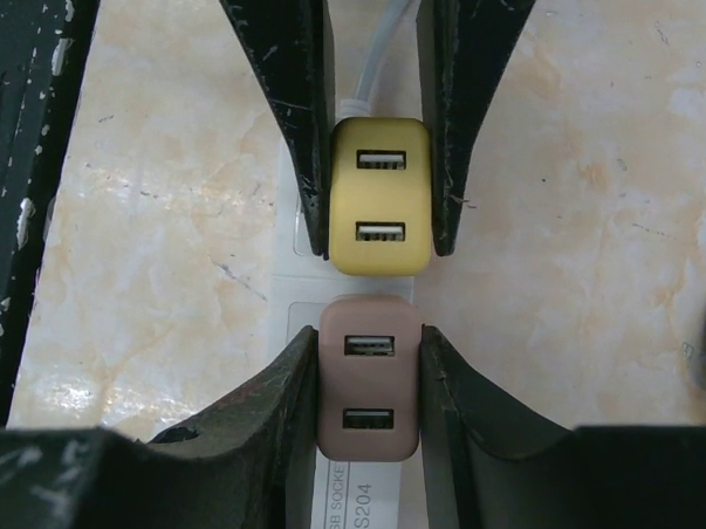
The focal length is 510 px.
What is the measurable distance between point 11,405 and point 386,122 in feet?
0.566

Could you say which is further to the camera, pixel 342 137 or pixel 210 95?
pixel 210 95

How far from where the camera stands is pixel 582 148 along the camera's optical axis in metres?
0.208

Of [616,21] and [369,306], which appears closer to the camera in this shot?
[369,306]

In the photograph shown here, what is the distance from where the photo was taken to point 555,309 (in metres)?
0.205

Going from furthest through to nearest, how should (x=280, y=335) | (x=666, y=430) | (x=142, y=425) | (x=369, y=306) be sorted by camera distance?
(x=142, y=425), (x=280, y=335), (x=369, y=306), (x=666, y=430)

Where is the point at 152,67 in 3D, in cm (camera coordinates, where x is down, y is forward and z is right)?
(-7.6, 19.9, -7.7)

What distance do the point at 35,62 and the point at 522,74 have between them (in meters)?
0.189

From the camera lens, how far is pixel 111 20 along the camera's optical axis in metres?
0.199

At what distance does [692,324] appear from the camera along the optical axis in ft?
0.683

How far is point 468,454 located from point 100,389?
0.194m

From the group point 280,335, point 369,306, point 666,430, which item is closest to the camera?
point 666,430

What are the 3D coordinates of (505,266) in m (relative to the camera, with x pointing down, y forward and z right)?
(0.001, 0.204, 0.063)

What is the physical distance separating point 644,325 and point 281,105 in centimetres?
18.1

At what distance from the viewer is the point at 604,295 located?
0.206 m

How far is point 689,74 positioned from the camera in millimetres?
212

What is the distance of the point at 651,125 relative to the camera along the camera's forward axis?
210mm

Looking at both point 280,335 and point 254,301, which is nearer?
point 280,335

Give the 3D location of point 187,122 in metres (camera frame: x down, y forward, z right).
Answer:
(-0.055, 0.199, -0.063)

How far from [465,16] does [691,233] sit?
0.176 meters

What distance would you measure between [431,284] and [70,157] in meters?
0.146

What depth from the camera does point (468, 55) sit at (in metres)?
0.098

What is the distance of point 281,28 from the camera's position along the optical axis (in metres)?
0.095
